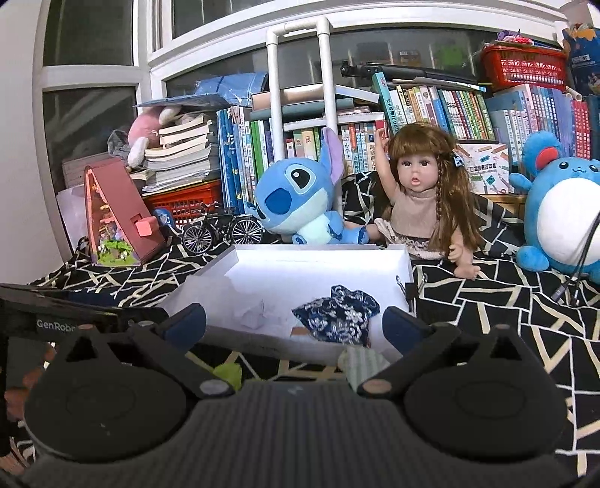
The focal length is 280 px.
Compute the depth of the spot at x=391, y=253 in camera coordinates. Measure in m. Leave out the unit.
0.421

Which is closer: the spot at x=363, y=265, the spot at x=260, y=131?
spot at x=363, y=265

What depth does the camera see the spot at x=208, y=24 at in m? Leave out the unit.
0.647

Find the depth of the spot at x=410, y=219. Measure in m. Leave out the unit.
0.426

